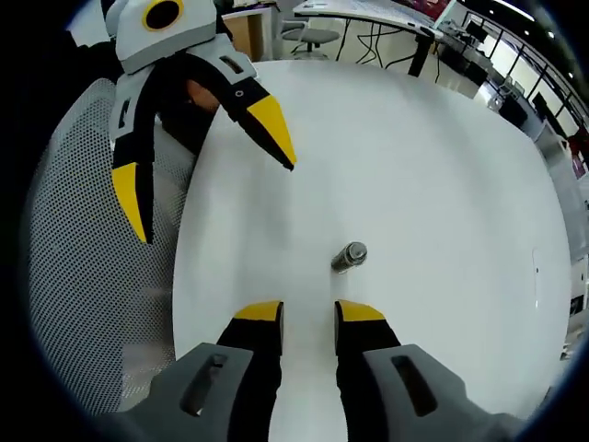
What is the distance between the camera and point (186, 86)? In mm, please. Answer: 131mm
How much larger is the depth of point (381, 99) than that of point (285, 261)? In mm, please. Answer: 100mm
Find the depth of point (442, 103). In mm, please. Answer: 290mm
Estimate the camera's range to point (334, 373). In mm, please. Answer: 129mm
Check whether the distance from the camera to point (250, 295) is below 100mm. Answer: no
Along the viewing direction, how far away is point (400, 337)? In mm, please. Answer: 140mm
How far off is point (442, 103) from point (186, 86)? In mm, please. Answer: 466mm
